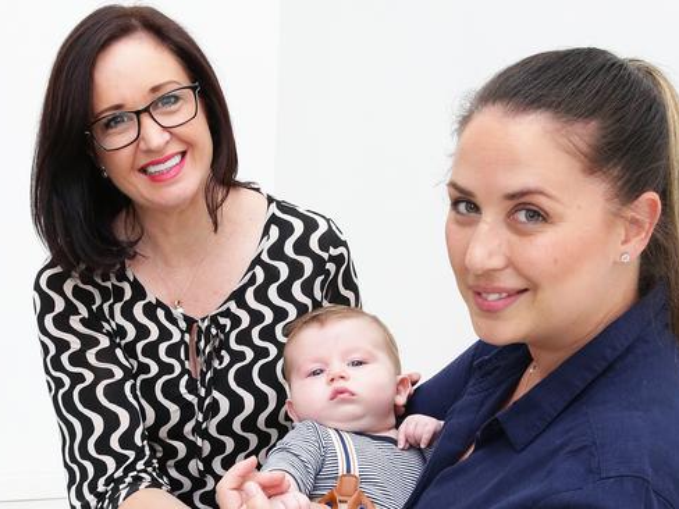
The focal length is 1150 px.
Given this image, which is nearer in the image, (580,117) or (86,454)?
(580,117)

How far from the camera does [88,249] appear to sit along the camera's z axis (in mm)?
2347

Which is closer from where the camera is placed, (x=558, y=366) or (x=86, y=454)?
(x=558, y=366)

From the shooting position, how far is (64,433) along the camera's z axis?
94.8 inches

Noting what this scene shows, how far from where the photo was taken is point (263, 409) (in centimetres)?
242

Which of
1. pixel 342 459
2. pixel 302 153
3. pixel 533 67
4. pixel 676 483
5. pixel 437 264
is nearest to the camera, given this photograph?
pixel 676 483

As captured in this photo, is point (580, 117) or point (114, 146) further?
point (114, 146)

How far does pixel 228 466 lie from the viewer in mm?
2448

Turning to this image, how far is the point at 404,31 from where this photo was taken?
437 centimetres

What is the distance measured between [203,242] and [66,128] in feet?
1.34

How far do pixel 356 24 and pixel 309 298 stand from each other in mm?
2530

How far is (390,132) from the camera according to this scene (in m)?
4.47

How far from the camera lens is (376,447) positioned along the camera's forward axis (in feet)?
6.94

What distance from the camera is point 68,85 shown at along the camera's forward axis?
7.36ft

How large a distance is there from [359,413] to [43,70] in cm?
341

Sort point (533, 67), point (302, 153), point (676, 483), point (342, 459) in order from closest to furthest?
point (676, 483)
point (533, 67)
point (342, 459)
point (302, 153)

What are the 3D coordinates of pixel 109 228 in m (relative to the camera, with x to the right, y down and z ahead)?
(-0.49, -0.05, 2.44)

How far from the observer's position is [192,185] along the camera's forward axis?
2309 mm

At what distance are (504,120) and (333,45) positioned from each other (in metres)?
3.52

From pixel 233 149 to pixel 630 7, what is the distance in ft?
4.05

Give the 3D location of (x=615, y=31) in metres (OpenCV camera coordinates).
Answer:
(0.75, -0.61, 3.13)

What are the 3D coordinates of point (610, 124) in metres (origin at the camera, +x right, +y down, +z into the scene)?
(0.36, -0.17, 1.53)

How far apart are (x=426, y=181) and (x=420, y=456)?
2.18 meters
